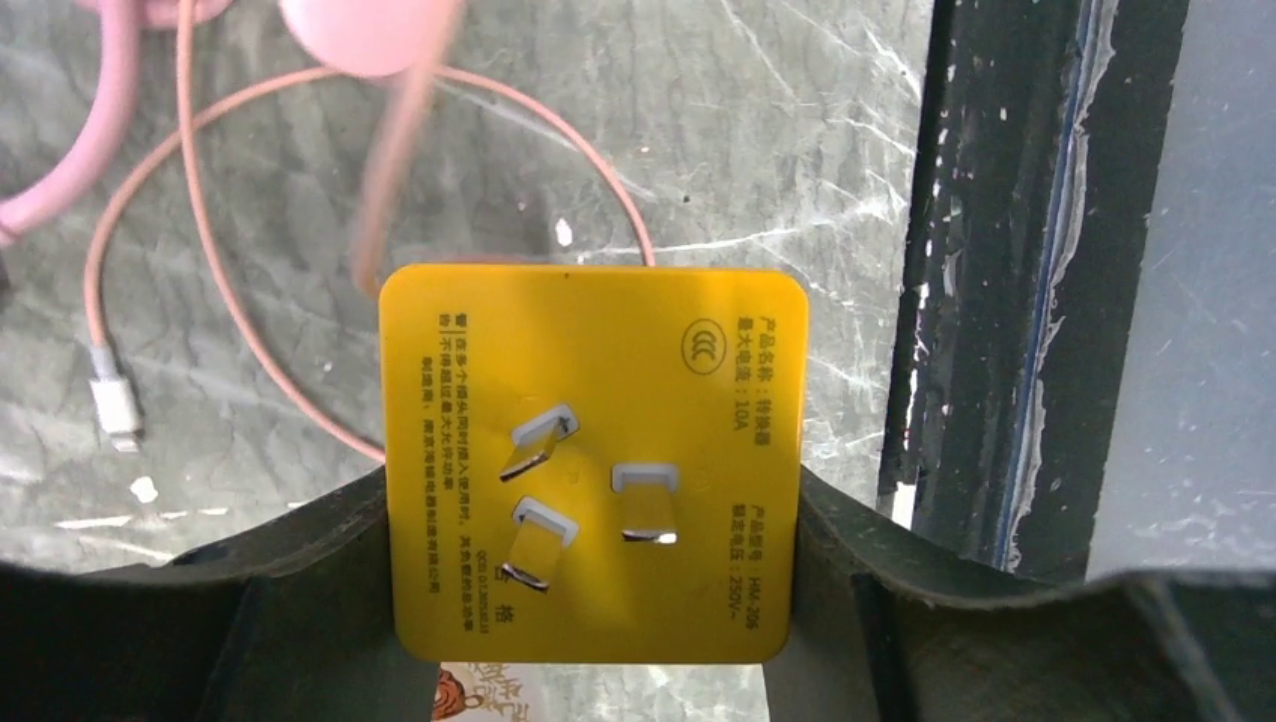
Edge to edge, the yellow plastic cube socket at column 662, row 349 spans 57 millimeters.
The distance from the camera to the yellow plastic cube socket at column 662, row 349 is 89 millimeters.
